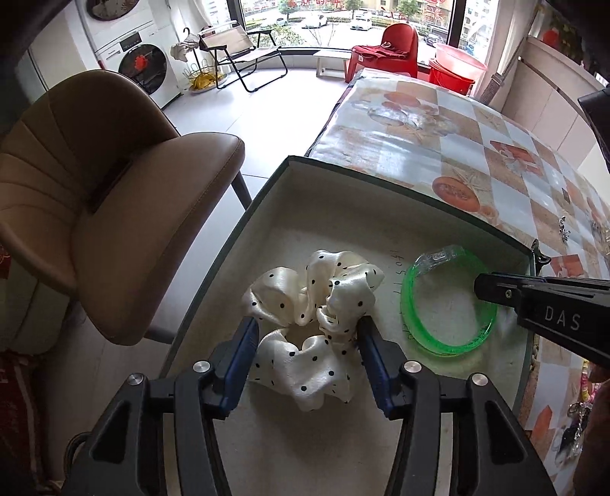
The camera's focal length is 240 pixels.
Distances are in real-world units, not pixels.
Operator: What distance is there between the spot at pixel (162, 290) and the spot at pixel (320, 287)?
Robot: ~0.331 metres
Operator: What distance is there between the spot at pixel (403, 71) and the spot at pixel (443, 213)?
Robot: ~1.591 metres
Operator: What distance is there between the spot at pixel (236, 170) and the spot at pixel (360, 195)?
Robot: ~0.359 metres
Operator: how far away is the spot at pixel (320, 287) from the camera in this shot
Robot: Somewhere near 0.125 metres.
Operator: how much further is the spot at pixel (236, 170) than the spot at pixel (333, 175) from the cam
Robot: Just about 0.279 metres.
Operator: Can you tell if the spot at pixel (360, 195) is closer to the camera than the spot at pixel (162, 290)?
Robot: Yes
